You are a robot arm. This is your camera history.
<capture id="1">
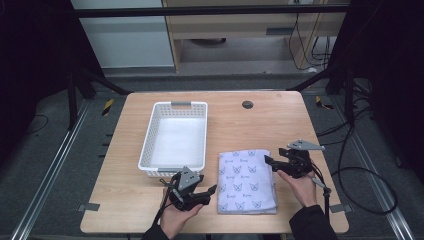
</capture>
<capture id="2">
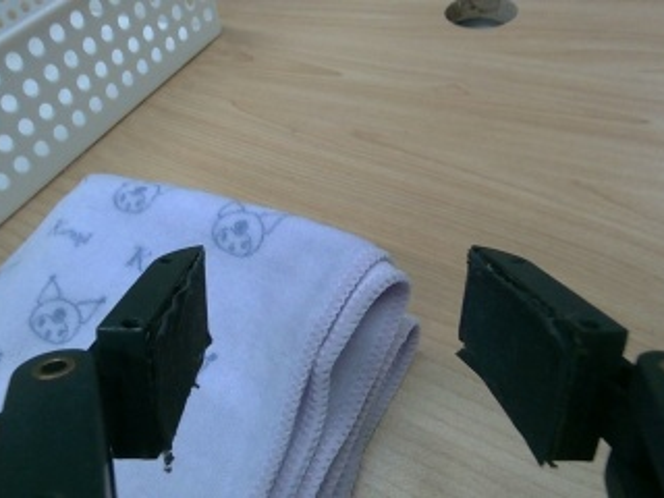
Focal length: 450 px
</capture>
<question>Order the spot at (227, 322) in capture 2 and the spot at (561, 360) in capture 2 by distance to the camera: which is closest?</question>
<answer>The spot at (561, 360) in capture 2</answer>
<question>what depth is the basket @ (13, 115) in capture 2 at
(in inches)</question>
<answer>Approx. 8.9 inches</answer>
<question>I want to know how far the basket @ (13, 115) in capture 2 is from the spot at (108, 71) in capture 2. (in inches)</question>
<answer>Approx. 2.6 inches</answer>
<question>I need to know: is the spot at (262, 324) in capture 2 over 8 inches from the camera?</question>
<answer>No</answer>
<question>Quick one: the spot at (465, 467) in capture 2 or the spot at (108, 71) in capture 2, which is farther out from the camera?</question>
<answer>The spot at (108, 71) in capture 2</answer>
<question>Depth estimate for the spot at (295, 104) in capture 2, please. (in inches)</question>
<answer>Approx. 11.3 inches</answer>
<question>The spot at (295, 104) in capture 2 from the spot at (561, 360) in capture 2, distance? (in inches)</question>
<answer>Approx. 9.8 inches</answer>
